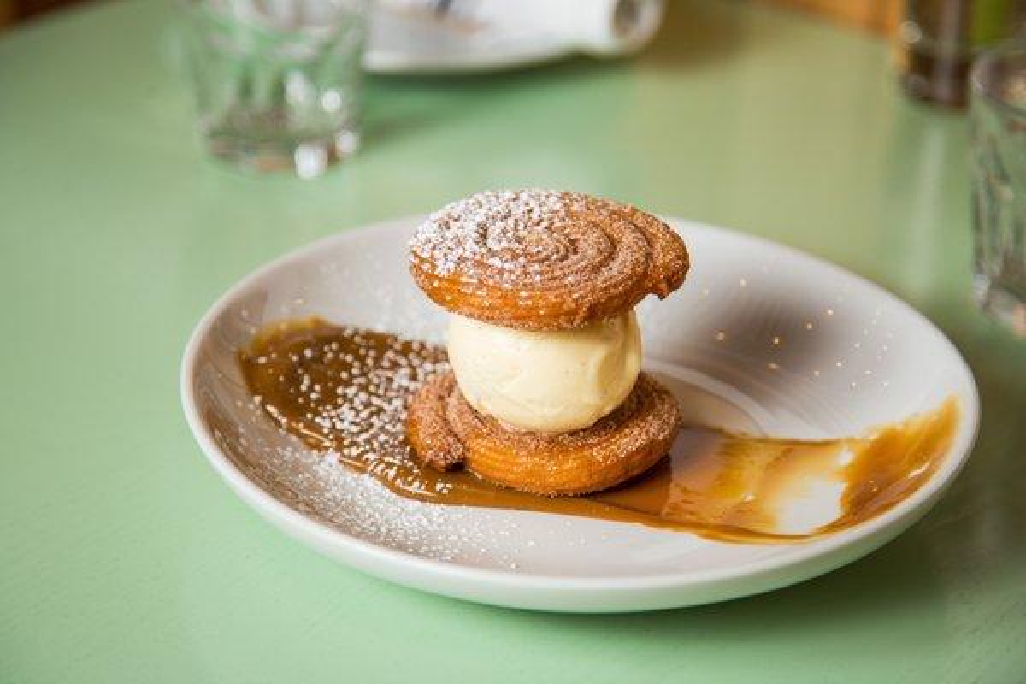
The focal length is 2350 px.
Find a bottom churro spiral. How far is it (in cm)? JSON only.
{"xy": [544, 452], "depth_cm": 65.2}
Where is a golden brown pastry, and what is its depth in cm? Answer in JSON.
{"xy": [544, 341], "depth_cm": 64.7}
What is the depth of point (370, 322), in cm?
73.8
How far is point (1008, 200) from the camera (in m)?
0.772
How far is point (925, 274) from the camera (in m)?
0.822
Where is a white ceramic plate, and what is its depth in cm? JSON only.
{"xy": [681, 347], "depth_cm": 73.2}
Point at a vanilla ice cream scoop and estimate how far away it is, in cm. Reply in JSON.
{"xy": [546, 371], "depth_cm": 64.9}
